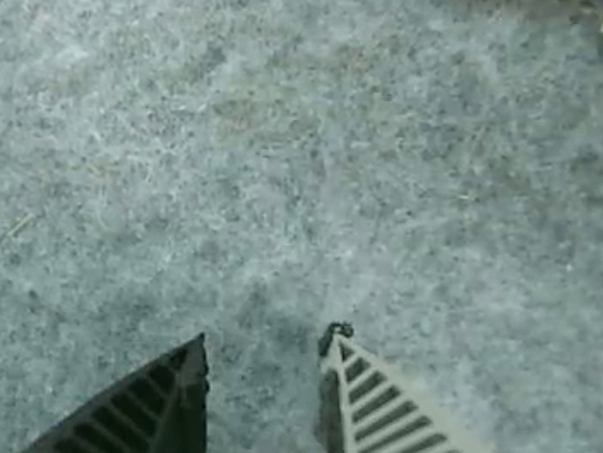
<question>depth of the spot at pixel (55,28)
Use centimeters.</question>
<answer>Roughly 14 cm.</answer>
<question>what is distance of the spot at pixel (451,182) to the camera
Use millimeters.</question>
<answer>Around 132 mm.</answer>
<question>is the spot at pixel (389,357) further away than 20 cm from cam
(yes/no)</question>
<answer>No</answer>
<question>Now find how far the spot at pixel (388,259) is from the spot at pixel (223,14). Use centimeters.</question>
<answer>I get 5 cm.</answer>
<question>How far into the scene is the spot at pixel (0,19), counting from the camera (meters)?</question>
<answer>0.14 m.</answer>
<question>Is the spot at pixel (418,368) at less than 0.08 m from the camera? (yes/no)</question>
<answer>No</answer>
